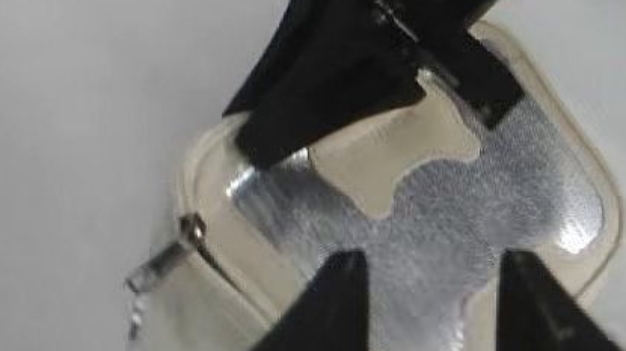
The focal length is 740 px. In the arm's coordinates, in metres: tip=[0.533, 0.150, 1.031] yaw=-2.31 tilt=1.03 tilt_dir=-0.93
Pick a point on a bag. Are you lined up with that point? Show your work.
Bag: pixel (536, 201)
Spot straight below the gripper: below the image
Gap right in the image ≈ 0.102 m
Gap up in the image ≈ 0.117 m
Image right, in the arm's axes = (cos(yaw), sin(yaw)) = (cos(-2.31), sin(-2.31)) = (-0.674, -0.739)
Image up, in the arm's axes = (-sin(yaw), cos(yaw)) = (0.739, -0.674)
Move = gap right × image right + gap up × image up = 0.102 × (-0.674, -0.739) + 0.117 × (0.739, -0.674) = (0.018, -0.154) m
Goal = tip + move = (0.533, 0.150) + (0.018, -0.154) = (0.551, -0.004) m
Distance to move = √(0.018² + (-0.154)²) = 0.155 m
Lined up (within 0.02 m)? 0.155 ≥ 0.02, so no
